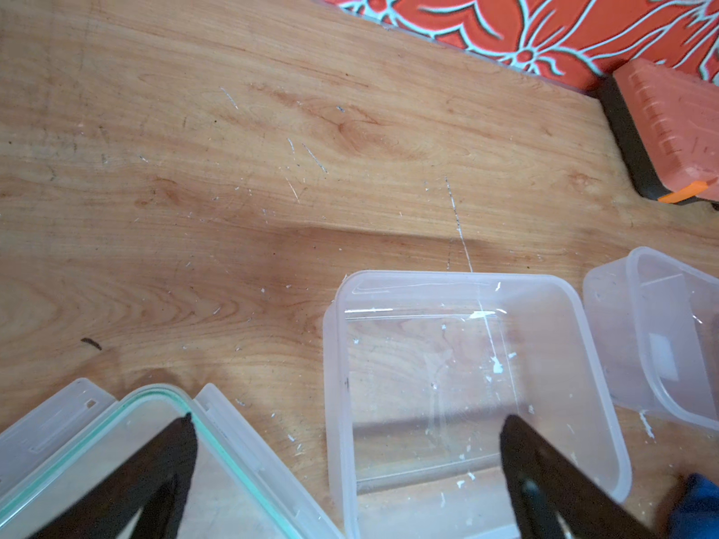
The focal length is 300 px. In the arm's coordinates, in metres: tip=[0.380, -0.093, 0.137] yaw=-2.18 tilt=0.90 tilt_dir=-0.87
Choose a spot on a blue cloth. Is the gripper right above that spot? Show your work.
Blue cloth: pixel (700, 510)
Spot straight below the gripper: (289, 411)
Gap right in the image ≈ 0.356 m
Gap up in the image ≈ -0.080 m
Image right, in the arm's axes = (cos(yaw), sin(yaw)) = (cos(-2.18), sin(-2.18)) = (-0.572, -0.820)
Image up, in the arm's axes = (-sin(yaw), cos(yaw)) = (0.820, -0.572)
Move = gap right · image right + gap up · image up = 0.356 · (-0.572, -0.820) + (-0.080) · (0.820, -0.572) = (-0.269, -0.246) m
Goal = tip + move = (0.380, -0.093) + (-0.269, -0.246) = (0.111, -0.339) m
Distance to move = √((-0.269)² + (-0.246)²) = 0.365 m
Lined up (within 0.02 m)? 0.365 ≥ 0.02, so no
